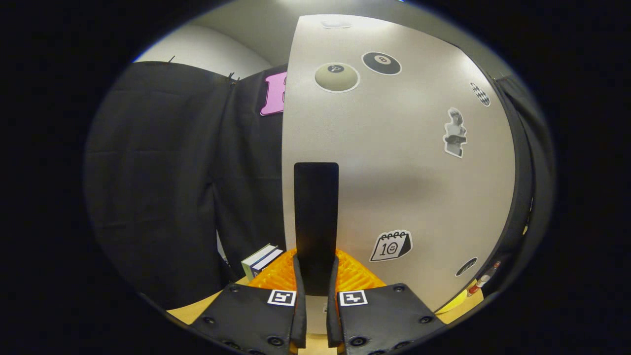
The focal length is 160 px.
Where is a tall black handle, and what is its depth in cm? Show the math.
Pixel: (316, 207)
Endpoints: (295, 229), (336, 229)
Span in pixels = 336 - 295 = 41 px
True span ≈ 3.0 cm
Distance = focal length × true span / span in pixels = 160 × 3.0 / 41 = 11.7 cm
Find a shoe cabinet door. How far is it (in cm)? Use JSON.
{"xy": [394, 162], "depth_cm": 13.2}
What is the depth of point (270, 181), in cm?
71.8
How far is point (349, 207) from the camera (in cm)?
14.1
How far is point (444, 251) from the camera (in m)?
0.128
